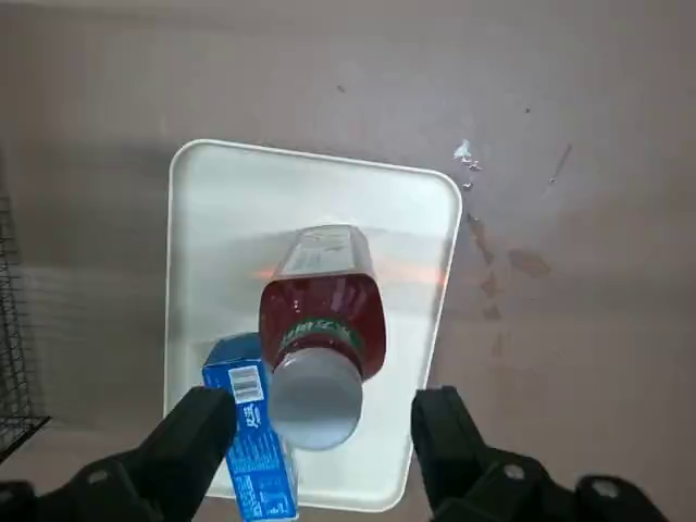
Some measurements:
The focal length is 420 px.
* **gripper opening for the cap (m):** 0.037
* **farther from viewpoint the white tray vs the bottle:** white tray
* **the white tray located at (240, 198) distance from the bottle located at (322, 331) (m):** 0.230
* **depth to the cap (m):** 0.167
